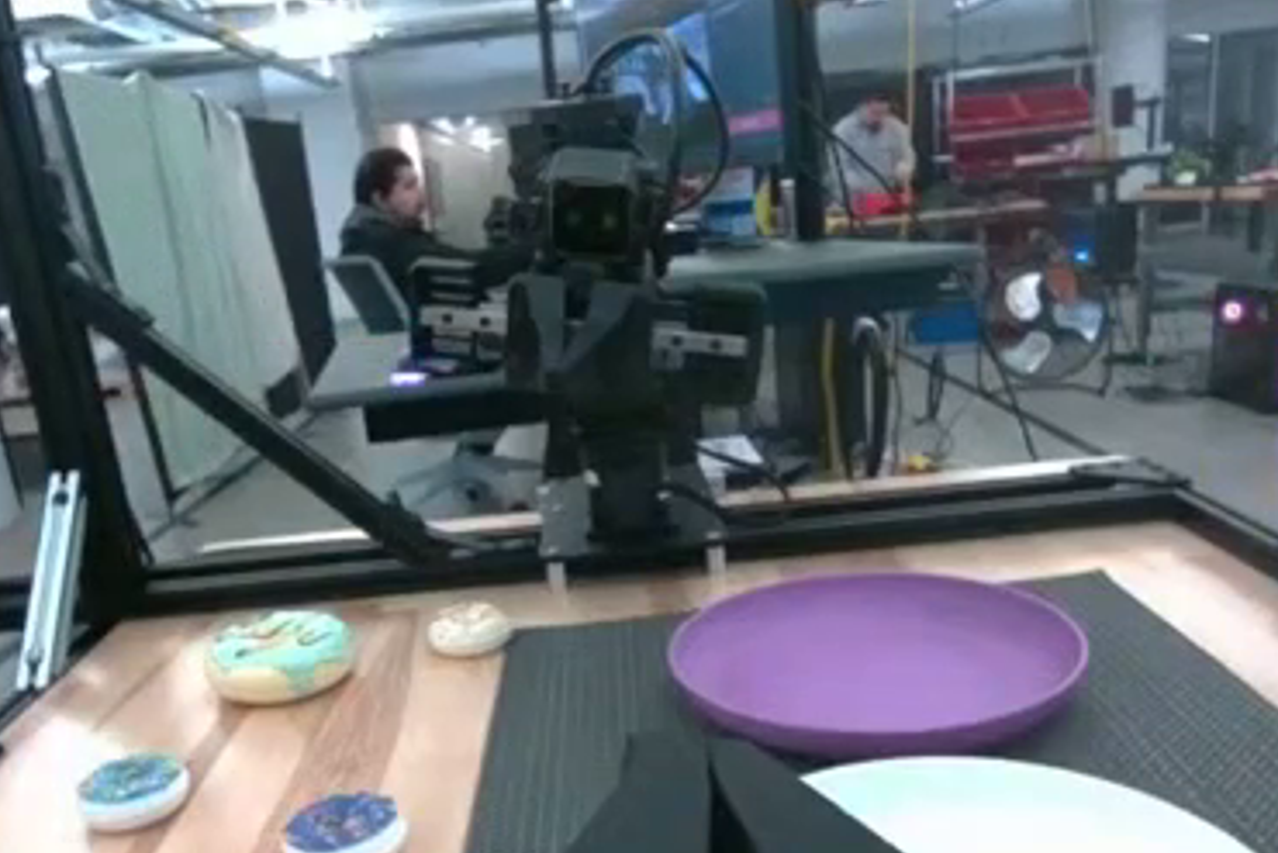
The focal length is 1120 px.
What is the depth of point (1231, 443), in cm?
329.9
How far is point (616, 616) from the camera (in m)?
0.687
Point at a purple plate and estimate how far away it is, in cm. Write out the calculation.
Position in the image: (903, 664)
Edges: (671, 666), (1086, 666)
Apparent size = 1086 - 671 = 415 px
Real size ~ 19.2 cm
Depth = focal length * real size / apparent size = 1120 * 19.2 / 415 = 51.8 cm
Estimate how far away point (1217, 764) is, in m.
0.453
